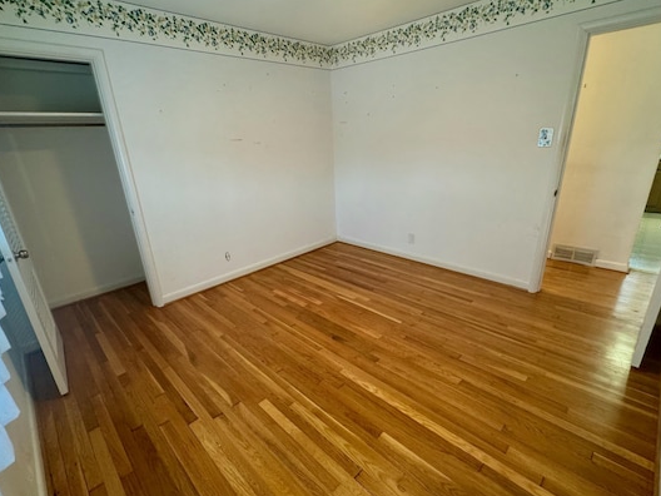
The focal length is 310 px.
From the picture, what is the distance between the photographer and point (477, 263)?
327 cm

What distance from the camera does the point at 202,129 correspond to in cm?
294

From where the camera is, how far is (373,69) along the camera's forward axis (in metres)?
3.52

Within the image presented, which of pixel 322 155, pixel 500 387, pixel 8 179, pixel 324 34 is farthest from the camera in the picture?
pixel 322 155

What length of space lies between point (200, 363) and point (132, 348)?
25.5 inches

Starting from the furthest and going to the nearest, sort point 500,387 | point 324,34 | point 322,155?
1. point 322,155
2. point 324,34
3. point 500,387

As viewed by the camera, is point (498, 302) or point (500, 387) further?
point (498, 302)

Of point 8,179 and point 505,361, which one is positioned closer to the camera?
point 505,361

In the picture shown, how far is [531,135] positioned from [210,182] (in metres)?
2.96

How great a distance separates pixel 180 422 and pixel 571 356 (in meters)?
2.48

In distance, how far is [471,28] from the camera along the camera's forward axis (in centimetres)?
274

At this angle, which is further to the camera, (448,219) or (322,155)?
(322,155)

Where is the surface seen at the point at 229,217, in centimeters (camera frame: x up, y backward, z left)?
(33, -335, 110)

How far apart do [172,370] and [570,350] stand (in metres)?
2.73

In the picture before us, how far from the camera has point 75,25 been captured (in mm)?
2178

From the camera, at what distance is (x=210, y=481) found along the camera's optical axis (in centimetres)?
141

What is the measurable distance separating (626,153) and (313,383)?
142 inches

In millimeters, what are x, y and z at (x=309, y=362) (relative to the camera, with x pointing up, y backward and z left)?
(-790, -2127, 145)

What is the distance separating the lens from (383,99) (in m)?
3.53

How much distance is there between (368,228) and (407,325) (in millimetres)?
1918

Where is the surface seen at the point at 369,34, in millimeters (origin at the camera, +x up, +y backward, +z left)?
(2285, -3367, -417)

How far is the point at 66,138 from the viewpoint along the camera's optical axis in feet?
9.60

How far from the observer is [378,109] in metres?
3.62
